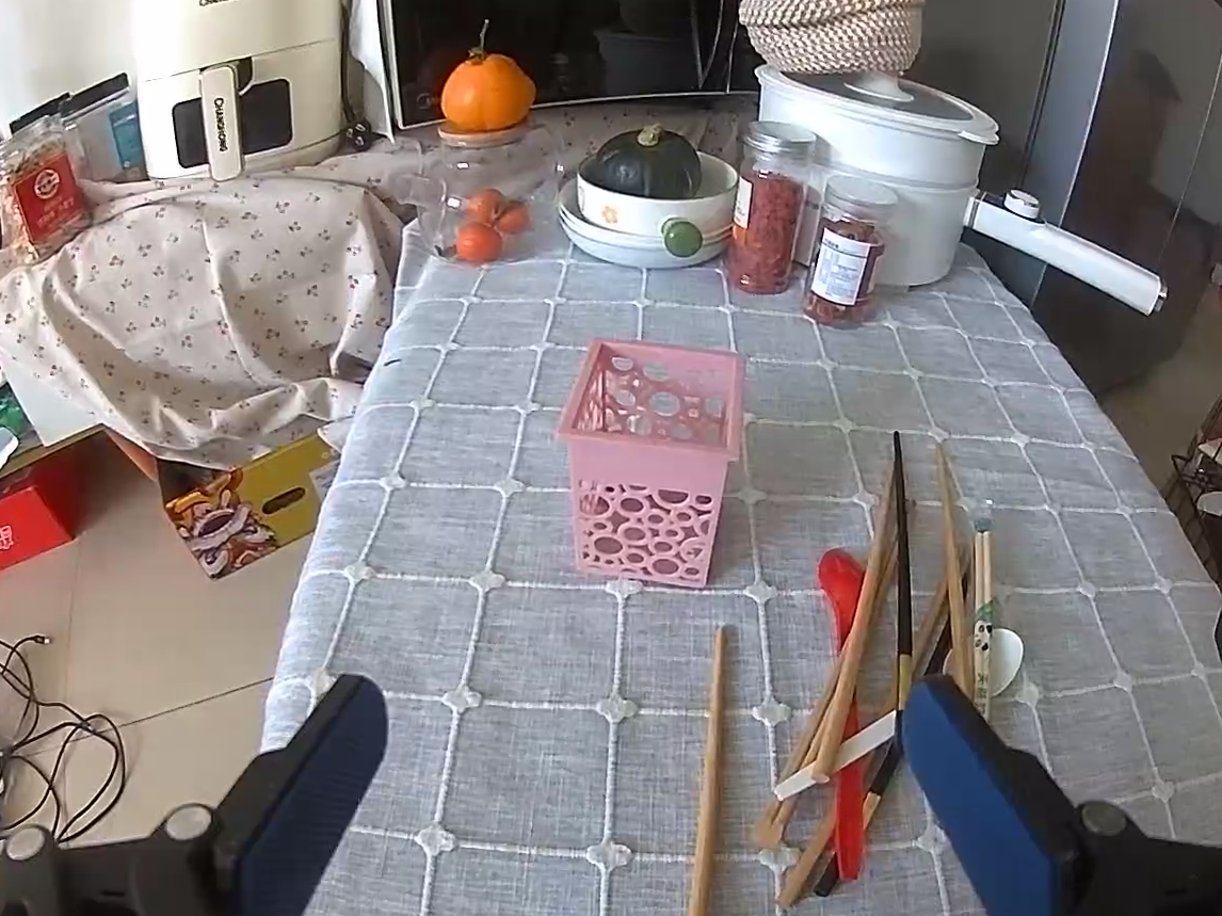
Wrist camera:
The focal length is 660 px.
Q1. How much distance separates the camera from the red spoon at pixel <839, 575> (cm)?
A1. Somewhere near 33.9 centimeters.

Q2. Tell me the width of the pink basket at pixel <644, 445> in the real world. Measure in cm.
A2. My estimate is 6.7 centimeters.

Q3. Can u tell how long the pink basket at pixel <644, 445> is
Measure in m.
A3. 0.116 meters end to end.

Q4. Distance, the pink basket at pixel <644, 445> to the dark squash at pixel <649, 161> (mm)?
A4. Straight line: 372 millimeters.

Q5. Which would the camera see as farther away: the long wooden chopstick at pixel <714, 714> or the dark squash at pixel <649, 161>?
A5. the dark squash

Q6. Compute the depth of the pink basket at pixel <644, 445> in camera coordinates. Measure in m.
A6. Estimated at 0.268 meters.

